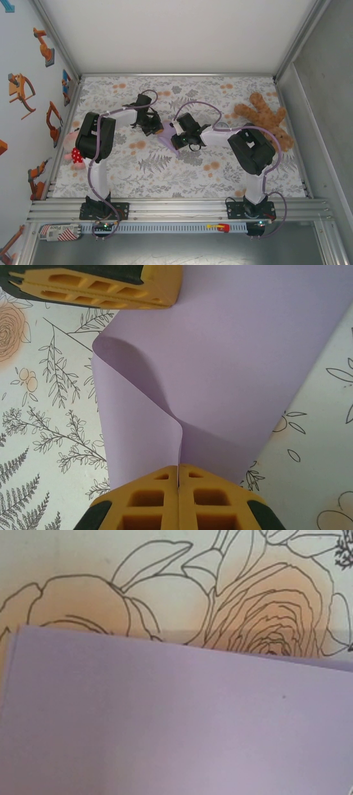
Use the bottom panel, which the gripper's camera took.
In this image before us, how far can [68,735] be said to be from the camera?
0.237 ft

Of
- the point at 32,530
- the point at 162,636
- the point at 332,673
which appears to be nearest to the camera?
the point at 32,530

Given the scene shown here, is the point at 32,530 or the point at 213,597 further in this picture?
the point at 213,597

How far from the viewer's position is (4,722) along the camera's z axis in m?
0.065

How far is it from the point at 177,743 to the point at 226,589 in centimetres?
2.6

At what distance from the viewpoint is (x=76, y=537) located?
0.063m

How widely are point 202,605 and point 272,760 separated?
40mm

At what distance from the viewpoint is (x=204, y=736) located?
0.296 feet

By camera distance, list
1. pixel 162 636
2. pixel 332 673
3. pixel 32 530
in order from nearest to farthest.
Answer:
pixel 32 530
pixel 162 636
pixel 332 673

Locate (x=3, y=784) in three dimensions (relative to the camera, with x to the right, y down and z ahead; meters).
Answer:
(-0.025, 0.017, 0.068)

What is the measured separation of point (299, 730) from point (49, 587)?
0.211 feet

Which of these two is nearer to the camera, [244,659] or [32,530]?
[32,530]

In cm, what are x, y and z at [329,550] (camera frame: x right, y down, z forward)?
(2.7, -2.0, 9.9)

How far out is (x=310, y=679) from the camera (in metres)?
0.103

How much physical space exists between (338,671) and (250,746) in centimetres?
2.4

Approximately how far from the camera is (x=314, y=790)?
12.1 cm

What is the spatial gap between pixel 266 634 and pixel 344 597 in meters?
0.022

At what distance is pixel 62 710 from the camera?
7.0cm

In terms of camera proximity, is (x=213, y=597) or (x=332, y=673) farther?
(x=332, y=673)

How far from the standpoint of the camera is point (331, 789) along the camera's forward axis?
0.414 feet

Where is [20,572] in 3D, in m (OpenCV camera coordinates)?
(-0.019, -0.011, 0.060)

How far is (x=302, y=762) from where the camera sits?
0.113m
